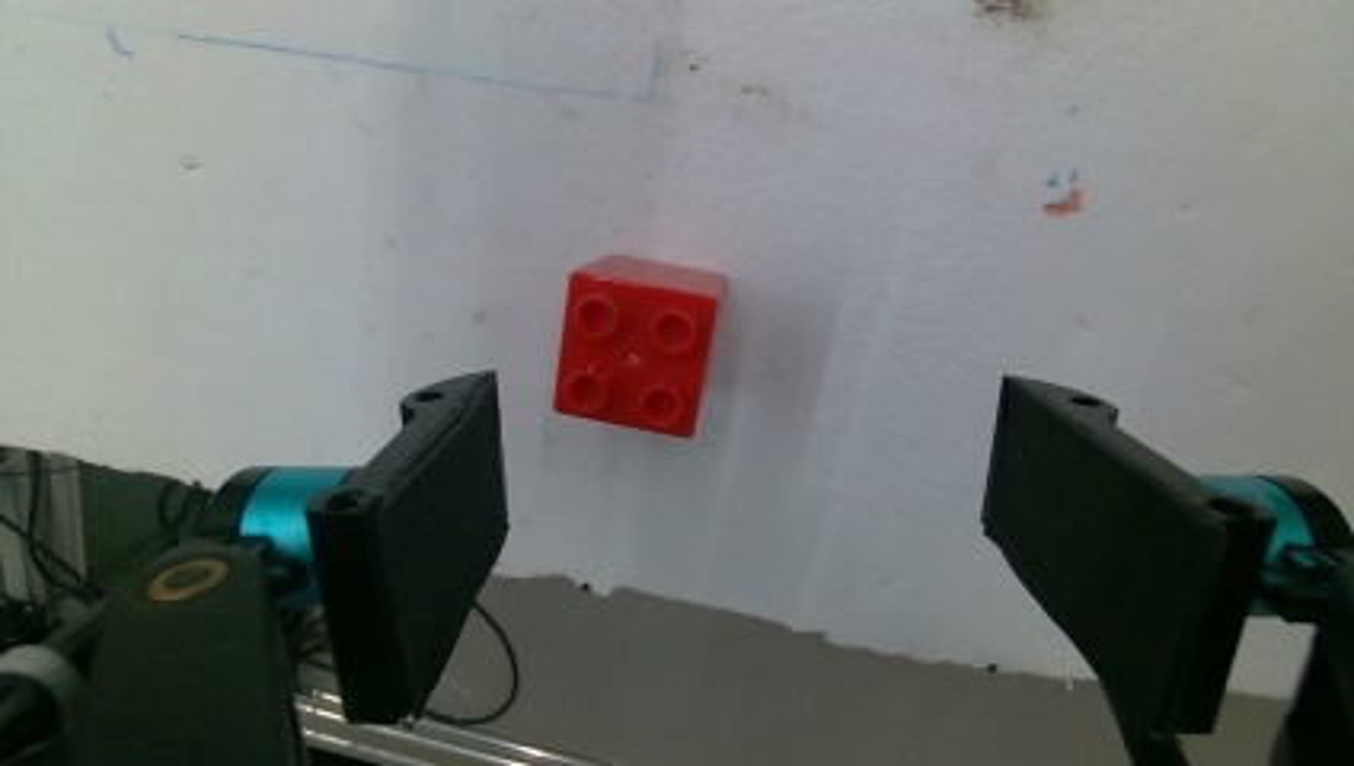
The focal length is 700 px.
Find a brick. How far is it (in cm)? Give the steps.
Pixel: (640, 343)
Endpoints: (562, 328), (706, 357)
Span in pixels = sqrt((706 - 562)^2 + (357 - 328)^2) = 147 px
True span: about 3.1 cm
Depth = focal length * true span / span in pixels = 700 * 3.1 / 147 = 14.8 cm
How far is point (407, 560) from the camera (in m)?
0.072
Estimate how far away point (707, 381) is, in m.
0.186
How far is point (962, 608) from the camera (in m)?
0.196
